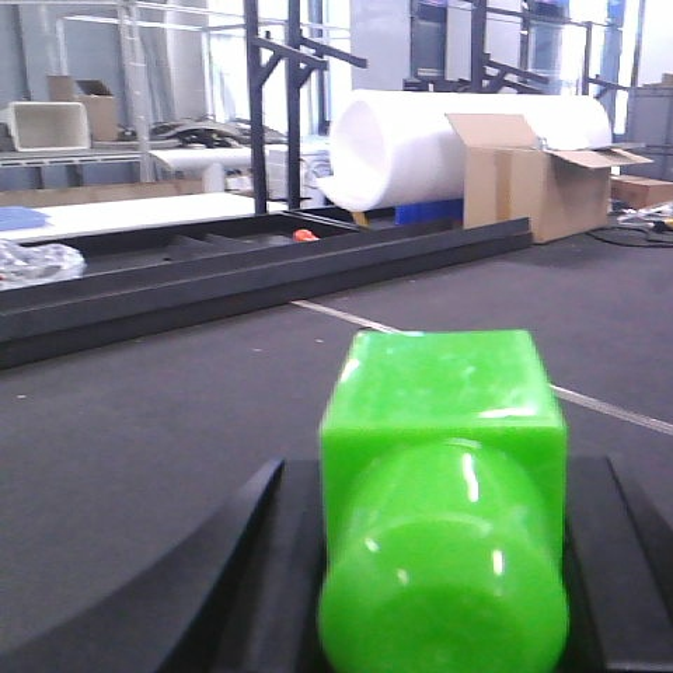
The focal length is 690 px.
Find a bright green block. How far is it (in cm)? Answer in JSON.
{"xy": [443, 433], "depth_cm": 8.5}
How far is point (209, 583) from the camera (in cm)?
6.9
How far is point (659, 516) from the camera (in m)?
0.090
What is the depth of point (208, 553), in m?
0.075
